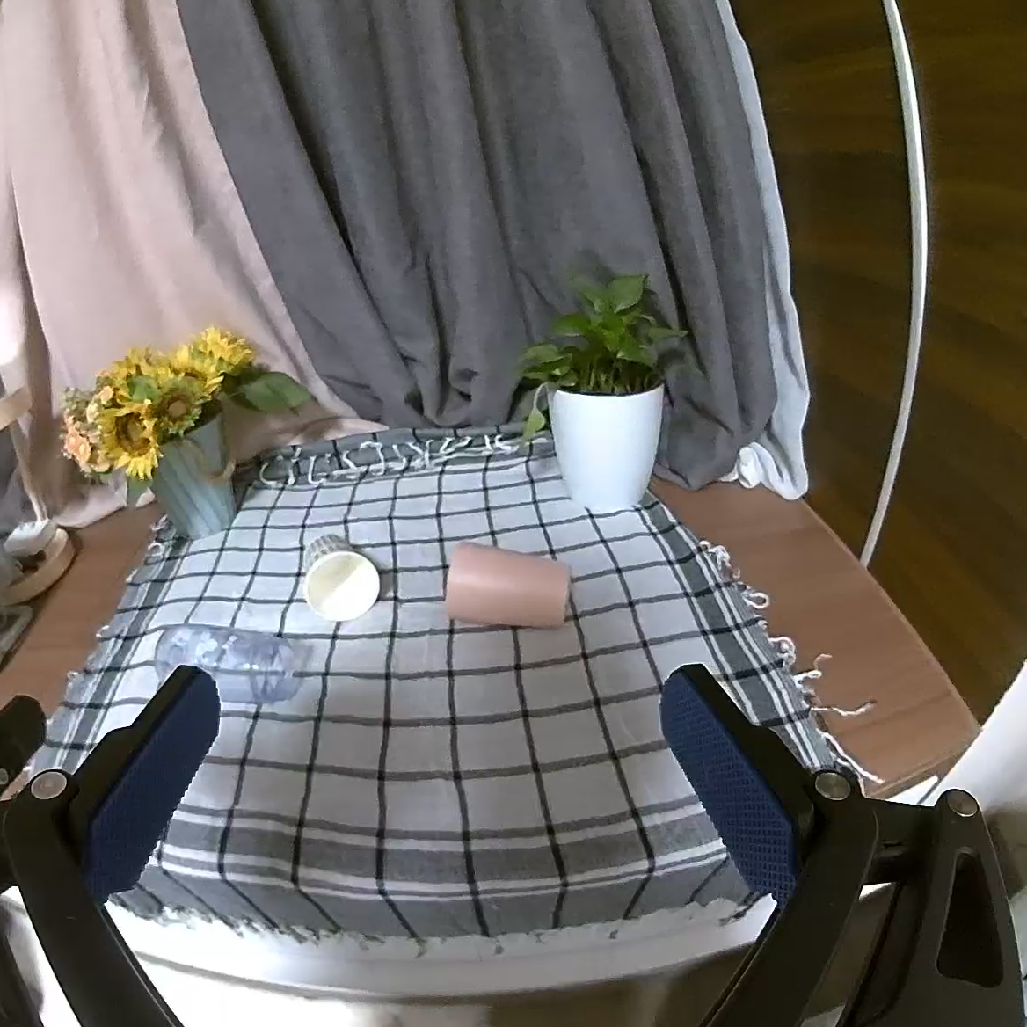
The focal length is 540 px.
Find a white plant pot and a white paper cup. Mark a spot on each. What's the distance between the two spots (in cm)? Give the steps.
White plant pot: at (604, 436), depth: about 58.0 cm
White paper cup: at (340, 579), depth: about 53.1 cm
Gap across the image: about 31.9 cm
Depth gap = 58.0 - 53.1 = 4.9 cm
Distance = sqrt(gap across the image^2 + depth gap^2) = sqrt(31.9^2 + 4.9^2) = 32.3 cm
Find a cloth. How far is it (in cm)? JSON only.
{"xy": [453, 781], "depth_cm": 36.8}
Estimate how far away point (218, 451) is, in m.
0.69
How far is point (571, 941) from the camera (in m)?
0.34
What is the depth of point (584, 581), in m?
0.54
